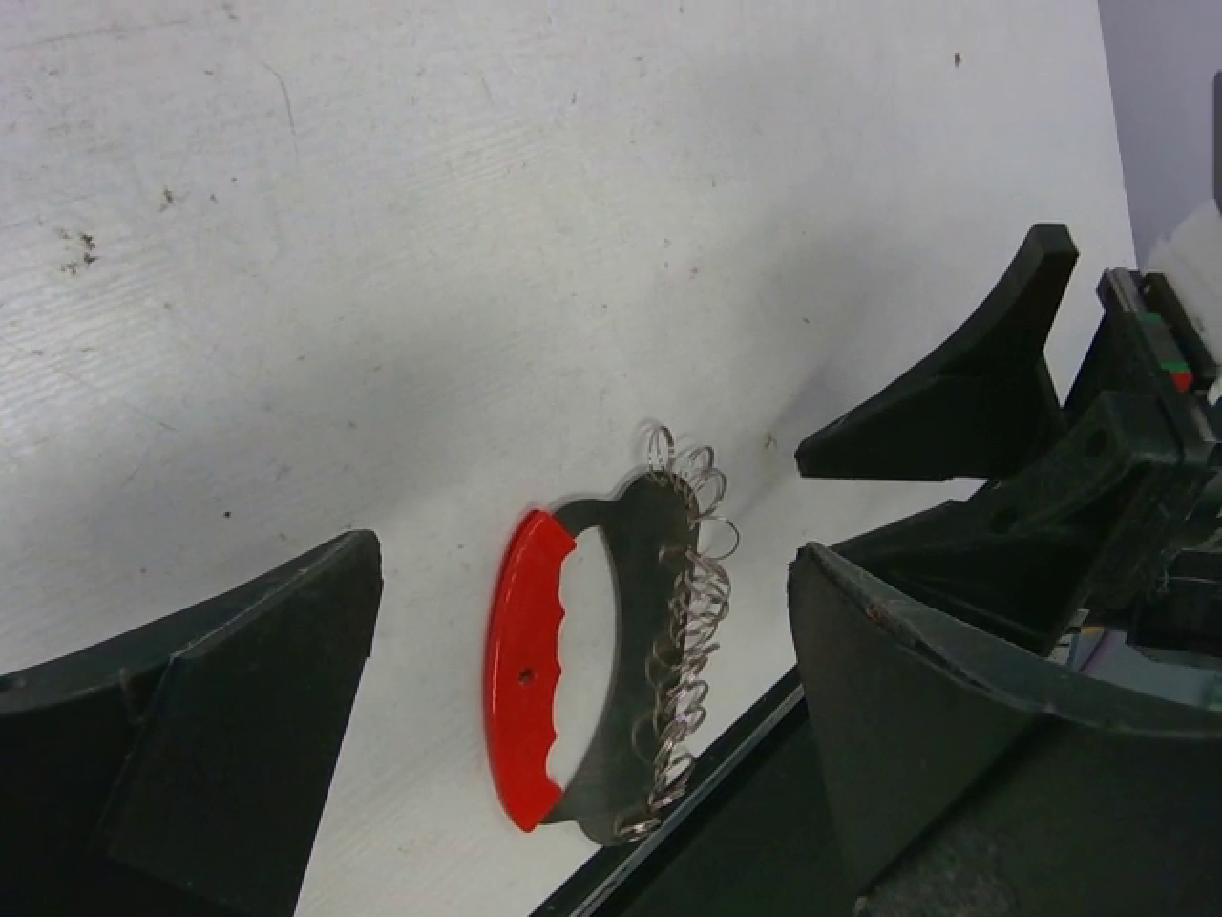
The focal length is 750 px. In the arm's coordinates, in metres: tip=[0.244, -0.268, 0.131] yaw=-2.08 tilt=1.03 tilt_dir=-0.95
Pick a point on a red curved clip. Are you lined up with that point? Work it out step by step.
Red curved clip: pixel (527, 612)
Where the gripper would land if lowered vertically: (386, 518)
Gap right in the picture ≈ 0.052 m
Gap up in the picture ≈ -0.035 m
Picture right, in the arm's axes = (cos(yaw), sin(yaw)) = (cos(-2.08), sin(-2.08)) = (-0.487, -0.873)
Picture up, in the arm's axes = (-sin(yaw), cos(yaw)) = (0.873, -0.487)
Move = gap right × picture right + gap up × picture up = 0.052 × (-0.487, -0.873) + (-0.035) × (0.873, -0.487) = (-0.056, -0.028) m
Target = tip + move = (0.244, -0.268) + (-0.056, -0.028) = (0.188, -0.296) m
Length of the move = √((-0.056)² + (-0.028)²) = 0.063 m
Lined up (within 0.02 m)? 0.063 ≥ 0.02, so no
